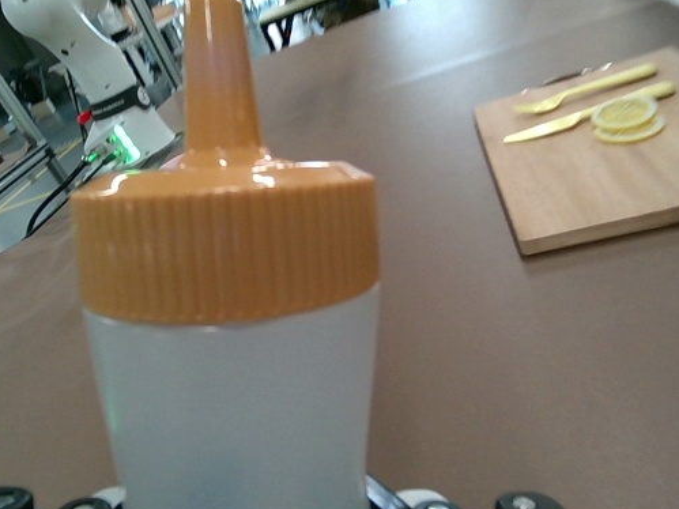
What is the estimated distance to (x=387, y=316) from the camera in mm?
449

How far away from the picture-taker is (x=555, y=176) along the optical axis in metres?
0.508

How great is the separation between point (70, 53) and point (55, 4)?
0.307 feet

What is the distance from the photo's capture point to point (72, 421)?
1.556 ft

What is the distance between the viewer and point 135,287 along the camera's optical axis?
0.213 ft

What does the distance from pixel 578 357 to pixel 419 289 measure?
0.488 feet

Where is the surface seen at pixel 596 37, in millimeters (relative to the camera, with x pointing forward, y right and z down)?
(819, 389, -329)

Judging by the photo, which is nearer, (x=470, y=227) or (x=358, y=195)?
(x=358, y=195)

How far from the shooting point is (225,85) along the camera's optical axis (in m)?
0.076

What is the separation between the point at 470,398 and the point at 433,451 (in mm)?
46

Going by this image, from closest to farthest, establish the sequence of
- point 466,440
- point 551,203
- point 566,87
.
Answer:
point 466,440 → point 551,203 → point 566,87

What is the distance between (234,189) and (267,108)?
113.9 cm

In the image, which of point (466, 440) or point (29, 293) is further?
point (29, 293)

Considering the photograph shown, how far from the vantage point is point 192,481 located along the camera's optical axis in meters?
0.071

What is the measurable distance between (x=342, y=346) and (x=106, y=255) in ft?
0.110

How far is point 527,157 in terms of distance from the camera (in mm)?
557

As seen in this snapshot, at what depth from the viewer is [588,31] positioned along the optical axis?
0.848 meters

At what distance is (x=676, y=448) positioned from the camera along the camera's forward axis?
0.281 m

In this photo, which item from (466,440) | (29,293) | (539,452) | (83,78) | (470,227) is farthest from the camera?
(83,78)

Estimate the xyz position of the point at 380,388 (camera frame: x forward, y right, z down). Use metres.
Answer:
(0.384, 0.030, 0.098)

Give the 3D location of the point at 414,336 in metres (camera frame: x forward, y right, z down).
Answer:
(0.418, 0.059, 0.065)

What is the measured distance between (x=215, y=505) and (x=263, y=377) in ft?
0.067

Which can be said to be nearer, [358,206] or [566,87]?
[358,206]
